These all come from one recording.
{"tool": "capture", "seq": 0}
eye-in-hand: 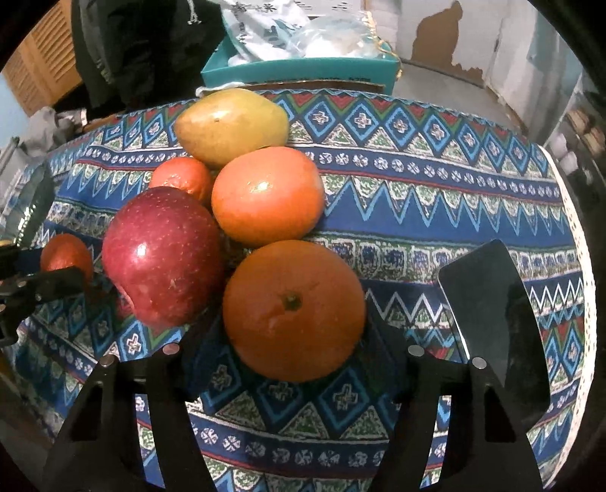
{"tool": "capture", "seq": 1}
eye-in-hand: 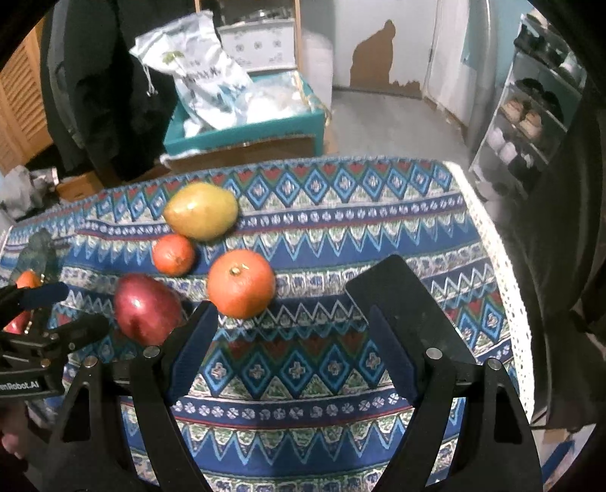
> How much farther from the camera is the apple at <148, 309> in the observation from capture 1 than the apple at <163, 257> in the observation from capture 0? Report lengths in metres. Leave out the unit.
0.076
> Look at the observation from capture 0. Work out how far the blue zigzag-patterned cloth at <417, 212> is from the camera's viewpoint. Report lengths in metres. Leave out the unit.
0.154
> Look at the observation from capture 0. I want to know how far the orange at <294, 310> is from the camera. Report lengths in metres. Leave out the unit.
0.081
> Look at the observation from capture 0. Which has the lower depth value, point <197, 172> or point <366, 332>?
point <366, 332>
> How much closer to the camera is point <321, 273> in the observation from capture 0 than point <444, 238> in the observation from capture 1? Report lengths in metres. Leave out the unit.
0.149
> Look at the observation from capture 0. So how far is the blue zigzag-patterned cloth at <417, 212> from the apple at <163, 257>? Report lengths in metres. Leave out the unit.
0.162
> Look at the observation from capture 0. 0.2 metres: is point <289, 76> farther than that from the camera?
yes
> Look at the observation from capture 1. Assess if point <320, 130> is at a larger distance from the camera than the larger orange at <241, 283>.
yes
